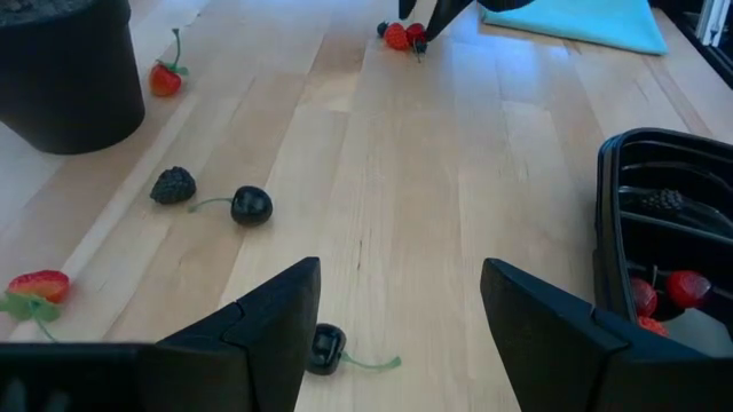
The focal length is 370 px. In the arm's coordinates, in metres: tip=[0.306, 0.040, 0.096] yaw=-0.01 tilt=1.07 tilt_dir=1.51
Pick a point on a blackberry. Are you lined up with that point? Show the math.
Blackberry: at (173, 184)
Where the gripper would land, going straight down: (370, 381)
Error right in the image ≈ -0.128 m
Error up in the image ≈ 0.107 m
Image right, in the arm's axes = (cos(yaw), sin(yaw)) = (cos(-0.01), sin(-0.01)) = (1.000, -0.010)
Image up, in the arm's axes = (-sin(yaw), cos(yaw)) = (0.010, 1.000)
Move = error right × image right + error up × image up = -0.128 × (1.000, -0.010) + 0.107 × (0.010, 1.000) = (-0.127, 0.108) m
Target = tip + move = (0.306, 0.040) + (-0.127, 0.108) = (0.179, 0.148) m
Length of the move = √((-0.127)² + 0.108²) = 0.167 m
Lined up (within 0.02 m)? 0.167 ≥ 0.02, so no
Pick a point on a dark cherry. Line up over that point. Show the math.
Dark cherry: at (326, 346)
Where the gripper would land, going straight down: (370, 381)
Error right in the image ≈ -0.023 m
Error up in the image ≈ 0.011 m
Image right, in the arm's axes = (cos(yaw), sin(yaw)) = (cos(-0.01), sin(-0.01)) = (1.000, -0.010)
Image up, in the arm's axes = (-sin(yaw), cos(yaw)) = (0.010, 1.000)
Move = error right × image right + error up × image up = -0.023 × (1.000, -0.010) + 0.011 × (0.010, 1.000) = (-0.023, 0.011) m
Target = tip + move = (0.306, 0.040) + (-0.023, 0.011) = (0.283, 0.051) m
Length of the move = √((-0.023)² + 0.011²) = 0.025 m
Lined up before the move (within 0.02 m)? 0.025 ≥ 0.02, so no
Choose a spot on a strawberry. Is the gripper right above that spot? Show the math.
Strawberry: at (166, 78)
Where the gripper would land, going straight down: (370, 381)
Error right in the image ≈ -0.172 m
Error up in the image ≈ 0.222 m
Image right, in the arm's axes = (cos(yaw), sin(yaw)) = (cos(-0.01), sin(-0.01)) = (1.000, -0.010)
Image up, in the arm's axes = (-sin(yaw), cos(yaw)) = (0.010, 1.000)
Move = error right × image right + error up × image up = -0.172 × (1.000, -0.010) + 0.222 × (0.010, 1.000) = (-0.170, 0.224) m
Target = tip + move = (0.306, 0.040) + (-0.170, 0.224) = (0.136, 0.264) m
Length of the move = √((-0.170)² + 0.224²) = 0.281 m
Lined up (within 0.02 m)? 0.281 ≥ 0.02, so no
